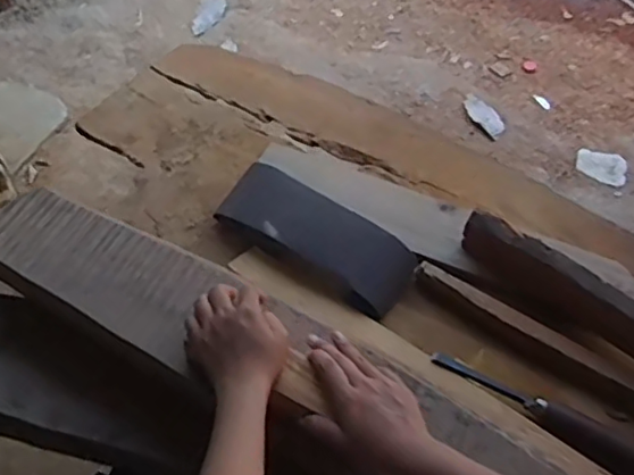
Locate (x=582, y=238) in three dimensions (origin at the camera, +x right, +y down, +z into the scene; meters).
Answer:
(0.371, 0.001, 0.950)

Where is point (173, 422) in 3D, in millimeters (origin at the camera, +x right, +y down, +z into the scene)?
(-147, 189, 697)

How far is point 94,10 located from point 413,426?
2180 mm

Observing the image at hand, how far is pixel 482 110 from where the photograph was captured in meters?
2.15

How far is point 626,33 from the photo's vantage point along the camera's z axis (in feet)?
8.09

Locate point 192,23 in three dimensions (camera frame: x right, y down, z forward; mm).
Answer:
(-427, -735, 2330)

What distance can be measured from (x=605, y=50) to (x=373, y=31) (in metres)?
0.82

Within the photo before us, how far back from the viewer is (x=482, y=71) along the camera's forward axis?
226.1 centimetres

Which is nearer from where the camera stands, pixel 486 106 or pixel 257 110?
pixel 257 110

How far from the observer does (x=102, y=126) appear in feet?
3.50

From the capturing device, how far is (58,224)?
2.476 ft

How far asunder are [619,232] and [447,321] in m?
0.29

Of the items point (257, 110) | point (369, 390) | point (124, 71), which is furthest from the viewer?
point (124, 71)

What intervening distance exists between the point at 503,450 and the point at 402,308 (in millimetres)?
283

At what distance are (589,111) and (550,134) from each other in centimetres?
18.5

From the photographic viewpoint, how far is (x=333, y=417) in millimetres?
597

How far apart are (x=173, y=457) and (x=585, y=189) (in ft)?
5.33

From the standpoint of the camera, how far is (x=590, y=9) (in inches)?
100.08

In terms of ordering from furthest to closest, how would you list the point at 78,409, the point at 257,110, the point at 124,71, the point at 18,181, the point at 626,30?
the point at 626,30, the point at 124,71, the point at 18,181, the point at 257,110, the point at 78,409

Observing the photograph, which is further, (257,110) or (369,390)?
(257,110)

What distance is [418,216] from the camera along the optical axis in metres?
0.95

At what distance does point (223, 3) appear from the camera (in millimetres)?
2395
